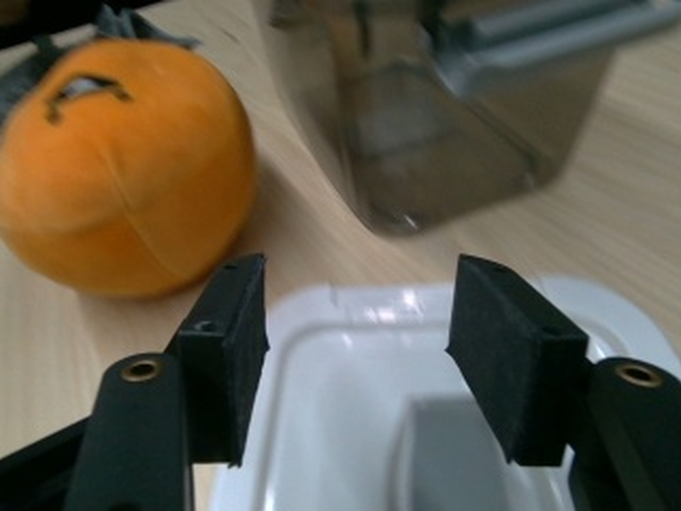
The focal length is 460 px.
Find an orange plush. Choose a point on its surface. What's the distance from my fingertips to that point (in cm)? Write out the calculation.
Where the fingertips would meet: at (351, 282), depth ≈ 11.2 cm
Orange plush: at (122, 175), depth ≈ 16.9 cm
Ahead = object depth - fingertip depth = 16.9 - 11.2 = 5.7 cm
Right of the fingertips ≈ -7.9 cm
Down from the fingertips ≈ -3.6 cm
Straight-line distance = √(ahead² + right² + down²) = √(5.7² + (-7.9)² + (-3.6)²) = 10.4 cm
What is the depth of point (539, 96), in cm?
20.4
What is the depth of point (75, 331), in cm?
23.3
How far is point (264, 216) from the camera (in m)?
0.276
